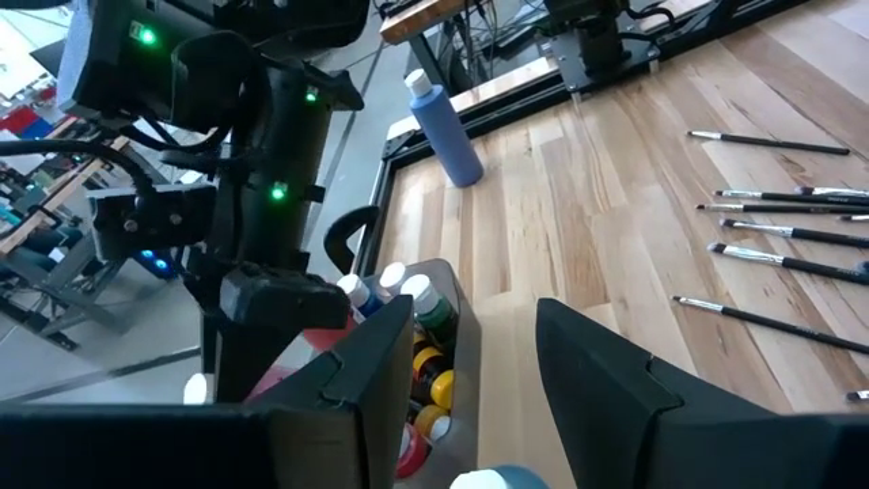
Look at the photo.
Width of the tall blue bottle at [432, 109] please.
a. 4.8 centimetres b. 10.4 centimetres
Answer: a
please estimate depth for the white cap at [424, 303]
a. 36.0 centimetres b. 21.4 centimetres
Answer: a
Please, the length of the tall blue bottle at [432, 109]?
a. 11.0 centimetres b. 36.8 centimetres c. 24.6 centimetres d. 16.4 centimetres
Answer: d
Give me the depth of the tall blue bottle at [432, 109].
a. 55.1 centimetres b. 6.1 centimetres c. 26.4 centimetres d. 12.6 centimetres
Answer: a
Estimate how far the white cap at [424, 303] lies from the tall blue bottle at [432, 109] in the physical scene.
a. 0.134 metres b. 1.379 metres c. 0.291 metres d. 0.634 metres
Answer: c
